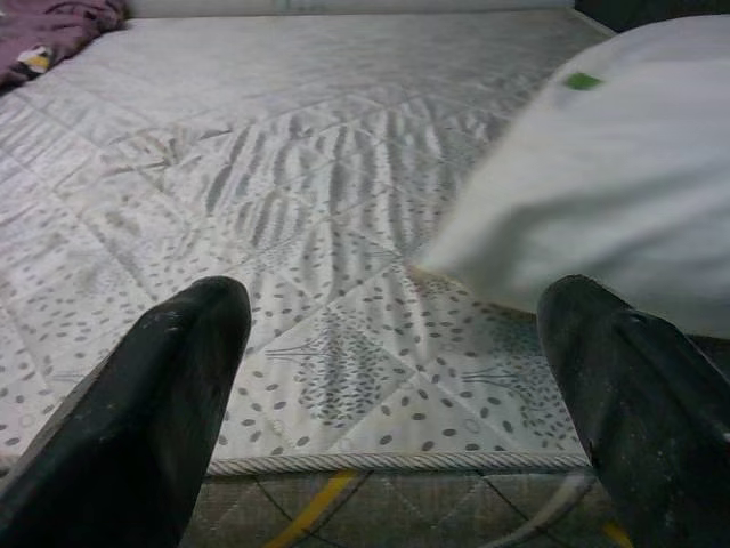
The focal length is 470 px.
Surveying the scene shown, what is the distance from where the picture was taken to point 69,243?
47.1 cm

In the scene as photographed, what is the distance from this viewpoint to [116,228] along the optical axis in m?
0.49

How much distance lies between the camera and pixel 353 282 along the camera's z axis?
0.42 meters

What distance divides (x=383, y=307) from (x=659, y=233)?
0.681 feet

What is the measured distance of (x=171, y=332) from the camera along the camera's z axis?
71 millimetres

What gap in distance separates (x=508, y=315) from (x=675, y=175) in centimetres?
16.1

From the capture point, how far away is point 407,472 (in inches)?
11.37

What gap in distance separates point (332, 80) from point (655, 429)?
0.89 meters

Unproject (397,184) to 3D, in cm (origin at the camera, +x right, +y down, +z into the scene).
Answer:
(3.6, -10.7, 55.5)

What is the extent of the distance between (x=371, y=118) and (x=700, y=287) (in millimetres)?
556

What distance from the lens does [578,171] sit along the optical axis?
29.5 centimetres

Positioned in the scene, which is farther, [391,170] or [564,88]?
[391,170]

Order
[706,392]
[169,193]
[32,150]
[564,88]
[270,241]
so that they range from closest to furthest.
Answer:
[706,392] < [564,88] < [270,241] < [169,193] < [32,150]

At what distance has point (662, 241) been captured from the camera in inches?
10.05

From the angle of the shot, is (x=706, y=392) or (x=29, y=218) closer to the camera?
(x=706, y=392)

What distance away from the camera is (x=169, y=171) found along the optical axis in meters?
0.59

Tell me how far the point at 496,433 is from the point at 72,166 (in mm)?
616

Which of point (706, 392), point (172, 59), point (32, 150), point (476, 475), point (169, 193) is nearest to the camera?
point (706, 392)

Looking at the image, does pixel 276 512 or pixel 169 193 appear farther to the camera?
pixel 169 193

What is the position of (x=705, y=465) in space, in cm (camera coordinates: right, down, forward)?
(4.2, 2.4, 5.7)

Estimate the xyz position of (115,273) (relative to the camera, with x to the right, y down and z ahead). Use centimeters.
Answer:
(-23.6, 0.0, 43.3)

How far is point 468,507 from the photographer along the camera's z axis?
0.29 meters

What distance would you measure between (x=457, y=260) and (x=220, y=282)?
24.0cm
